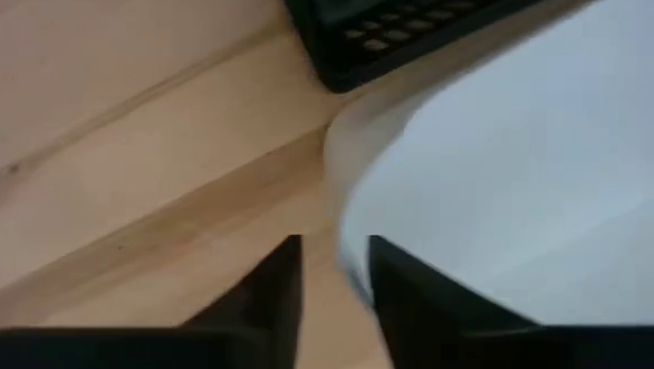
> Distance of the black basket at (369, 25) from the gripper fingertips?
~0.089 m
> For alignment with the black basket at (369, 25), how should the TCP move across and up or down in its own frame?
right: 0.017 m; up: 0.067 m
